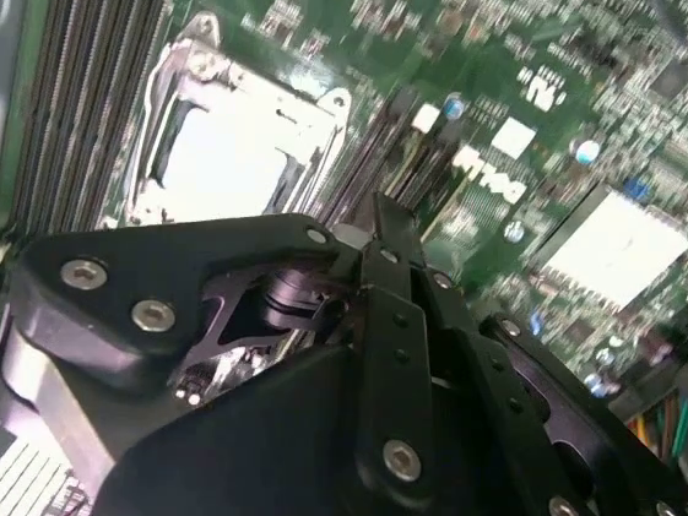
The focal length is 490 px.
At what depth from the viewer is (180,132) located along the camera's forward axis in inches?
7.59

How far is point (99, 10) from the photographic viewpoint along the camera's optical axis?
0.175 meters

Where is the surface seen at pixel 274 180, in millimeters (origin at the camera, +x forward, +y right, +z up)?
(201, -29, 32)

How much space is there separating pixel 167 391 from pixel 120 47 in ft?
0.519

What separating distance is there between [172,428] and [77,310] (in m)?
0.021

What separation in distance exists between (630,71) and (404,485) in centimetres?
17.6

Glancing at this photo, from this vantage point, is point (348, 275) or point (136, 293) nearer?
point (136, 293)

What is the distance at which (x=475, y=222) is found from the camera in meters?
0.209

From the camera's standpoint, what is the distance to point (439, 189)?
0.200 metres

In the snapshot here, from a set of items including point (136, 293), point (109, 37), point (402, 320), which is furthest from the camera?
point (109, 37)

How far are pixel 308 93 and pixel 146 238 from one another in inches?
4.62

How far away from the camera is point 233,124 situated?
7.44 inches

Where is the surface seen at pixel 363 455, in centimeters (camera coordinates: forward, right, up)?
(6.2, 0.3, -2.5)

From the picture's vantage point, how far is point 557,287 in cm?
22.2

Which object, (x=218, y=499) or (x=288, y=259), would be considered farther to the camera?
(x=288, y=259)

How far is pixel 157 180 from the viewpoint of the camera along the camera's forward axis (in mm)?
205

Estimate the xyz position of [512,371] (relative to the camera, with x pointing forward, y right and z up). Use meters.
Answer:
(0.097, 0.034, -0.023)

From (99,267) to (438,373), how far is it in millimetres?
70

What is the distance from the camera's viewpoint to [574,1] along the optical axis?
162mm

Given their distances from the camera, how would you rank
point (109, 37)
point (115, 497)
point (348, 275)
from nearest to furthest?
point (115, 497) < point (348, 275) < point (109, 37)

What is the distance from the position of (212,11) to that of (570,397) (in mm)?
168

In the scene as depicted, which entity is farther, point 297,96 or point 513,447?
point 297,96

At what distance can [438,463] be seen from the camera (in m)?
0.067
